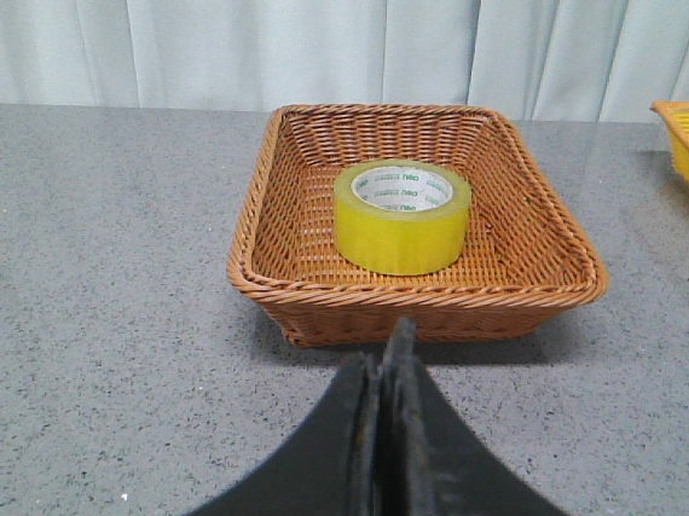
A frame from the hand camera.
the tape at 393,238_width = 10 cm
